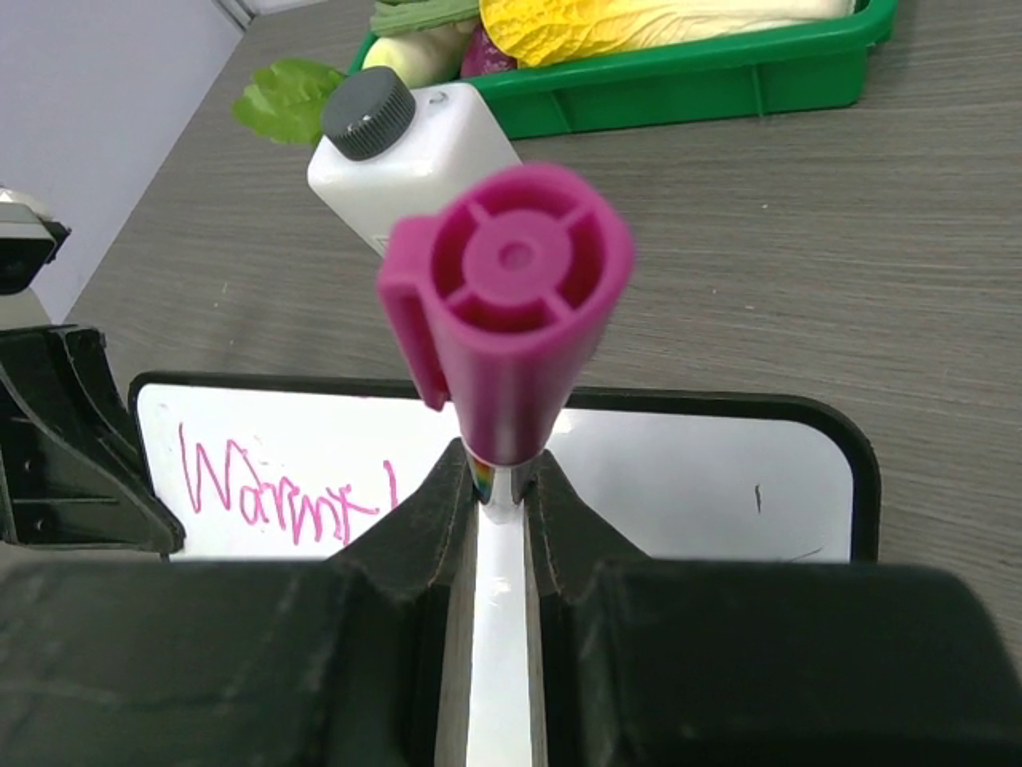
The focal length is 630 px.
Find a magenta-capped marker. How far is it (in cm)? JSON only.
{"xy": [502, 286], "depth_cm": 5.0}
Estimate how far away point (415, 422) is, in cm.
20.6
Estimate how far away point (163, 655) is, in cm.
3.1
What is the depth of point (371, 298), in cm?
45.2
